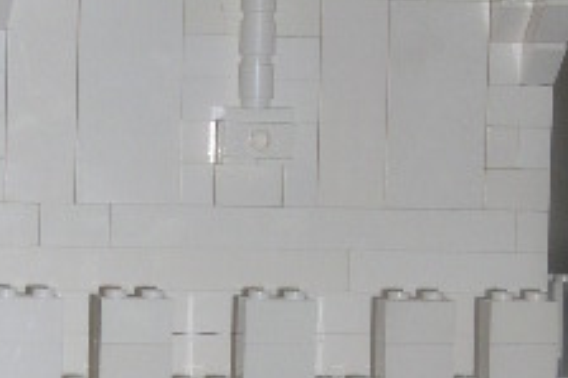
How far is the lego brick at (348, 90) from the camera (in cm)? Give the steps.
Edges: (354, 0), (352, 206)
Physical size ~ 4.8 cm
Size in the image = sqrt((354 - 352)**2 + (206 - 0)**2) = 206 px
Focal length ~ 2900 px
Depth = focal length * physical size / size in the image = 2900 * 4.8 / 206 = 67.6 cm
